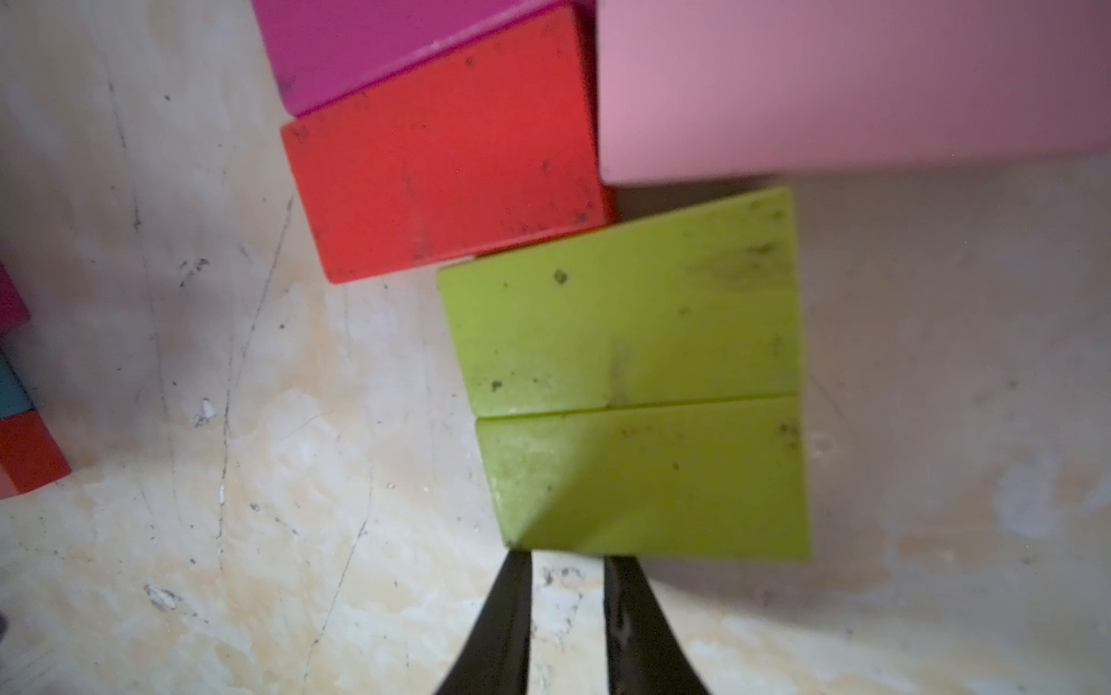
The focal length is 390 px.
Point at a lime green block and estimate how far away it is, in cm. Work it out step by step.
Location: (669, 479)
Edges: (493, 500), (804, 476)
Span in the image = √((804 - 493)² + (500 - 476)²) = 312 px
Real span ≈ 5.9 cm
Distance = focal length · real span / span in the image = 390 · 5.9 / 312 = 7.4 cm
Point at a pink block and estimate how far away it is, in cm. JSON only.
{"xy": [784, 85], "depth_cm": 5.3}
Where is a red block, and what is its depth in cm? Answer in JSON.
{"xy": [445, 165], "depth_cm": 6.8}
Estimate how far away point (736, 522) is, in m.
0.070
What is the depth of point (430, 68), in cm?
6.4
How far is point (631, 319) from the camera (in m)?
0.065
